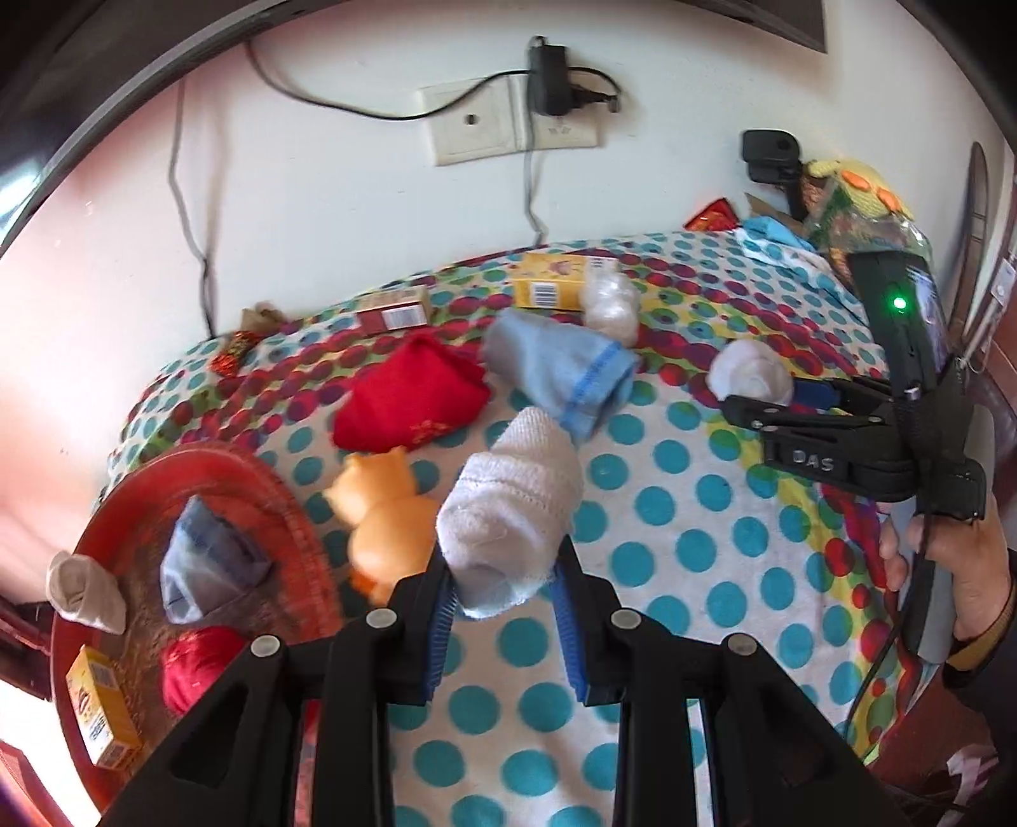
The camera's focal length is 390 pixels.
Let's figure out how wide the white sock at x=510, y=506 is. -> 0.035m
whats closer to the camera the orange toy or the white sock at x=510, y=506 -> the white sock
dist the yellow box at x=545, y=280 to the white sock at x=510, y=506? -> 0.249m
